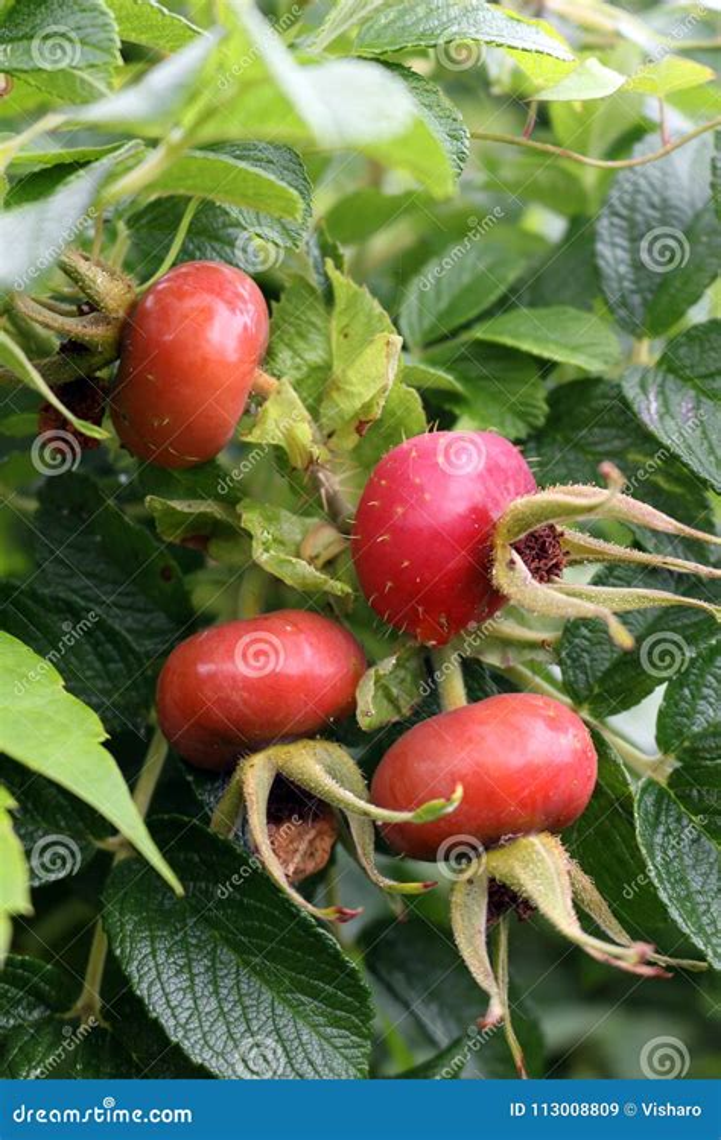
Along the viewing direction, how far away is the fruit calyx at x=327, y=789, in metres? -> around 0.222m
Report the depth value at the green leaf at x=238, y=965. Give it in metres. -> around 0.234m
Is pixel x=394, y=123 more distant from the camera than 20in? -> no
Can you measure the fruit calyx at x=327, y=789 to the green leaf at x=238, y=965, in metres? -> around 0.026m
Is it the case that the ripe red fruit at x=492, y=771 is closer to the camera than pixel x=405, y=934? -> yes
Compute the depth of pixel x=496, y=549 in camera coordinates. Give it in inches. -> around 8.7in
